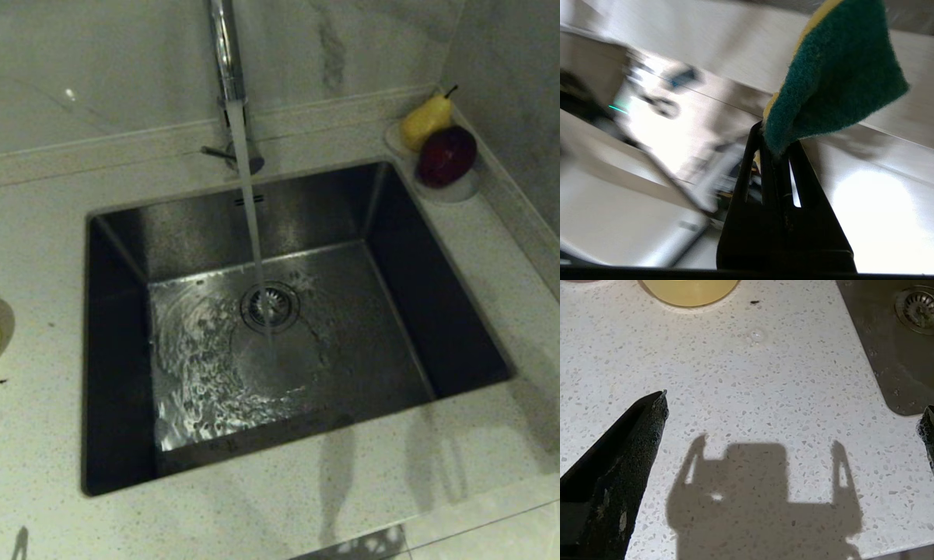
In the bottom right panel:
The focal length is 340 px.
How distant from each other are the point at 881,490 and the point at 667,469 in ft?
0.563

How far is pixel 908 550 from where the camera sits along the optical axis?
259 mm

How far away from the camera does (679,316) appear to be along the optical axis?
353mm

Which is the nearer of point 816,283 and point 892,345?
point 816,283

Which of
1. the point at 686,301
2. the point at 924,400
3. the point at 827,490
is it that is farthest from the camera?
the point at 924,400

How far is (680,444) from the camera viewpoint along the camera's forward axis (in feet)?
0.949

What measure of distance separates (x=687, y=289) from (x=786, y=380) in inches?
5.03

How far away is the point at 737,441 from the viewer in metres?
0.287

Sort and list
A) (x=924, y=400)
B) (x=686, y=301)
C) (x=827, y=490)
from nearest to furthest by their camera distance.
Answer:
(x=827, y=490) < (x=686, y=301) < (x=924, y=400)

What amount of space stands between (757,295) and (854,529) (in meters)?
0.249

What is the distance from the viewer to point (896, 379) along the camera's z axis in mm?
546

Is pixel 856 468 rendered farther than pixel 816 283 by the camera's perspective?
No

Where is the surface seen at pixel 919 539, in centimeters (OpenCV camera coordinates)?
(12.7, 8.8, 24.4)

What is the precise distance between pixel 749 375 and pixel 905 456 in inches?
5.96

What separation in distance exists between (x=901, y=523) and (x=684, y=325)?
0.266 metres

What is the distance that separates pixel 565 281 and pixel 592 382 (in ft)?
0.458

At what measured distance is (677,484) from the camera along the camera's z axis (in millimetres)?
273

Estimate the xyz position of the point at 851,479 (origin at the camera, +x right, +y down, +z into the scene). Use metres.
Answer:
(0.083, 0.048, 0.268)

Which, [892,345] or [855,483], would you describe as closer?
[855,483]

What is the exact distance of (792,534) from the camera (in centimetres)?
25.2

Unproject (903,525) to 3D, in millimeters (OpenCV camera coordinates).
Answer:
(118, 79, 250)

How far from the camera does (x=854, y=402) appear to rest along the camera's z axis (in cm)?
29.8

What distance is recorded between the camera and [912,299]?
61.7 cm
